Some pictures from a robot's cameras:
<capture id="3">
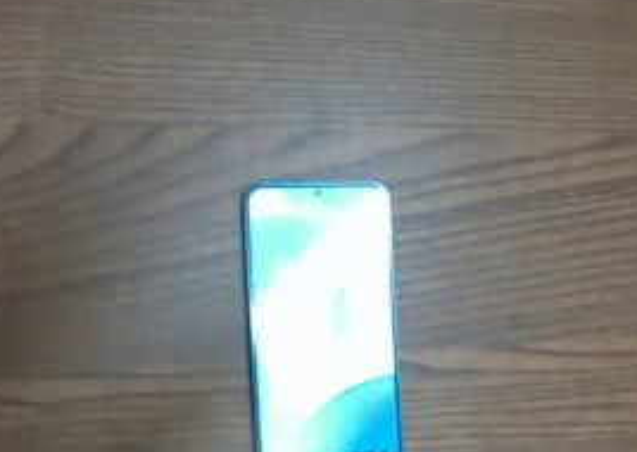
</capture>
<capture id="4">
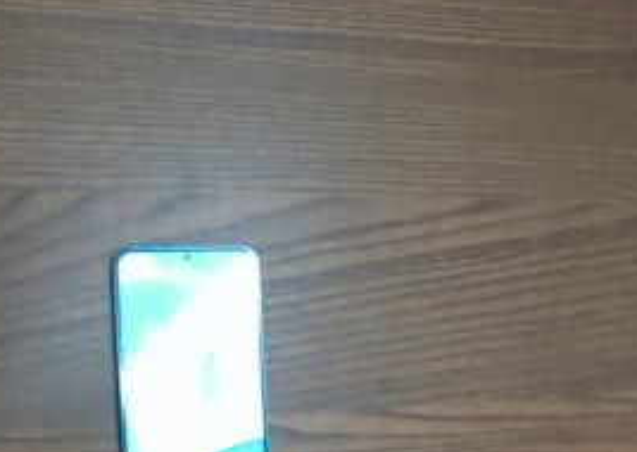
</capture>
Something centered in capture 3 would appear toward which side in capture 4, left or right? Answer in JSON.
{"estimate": "left"}
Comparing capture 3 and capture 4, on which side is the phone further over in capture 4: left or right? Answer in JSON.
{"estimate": "left"}
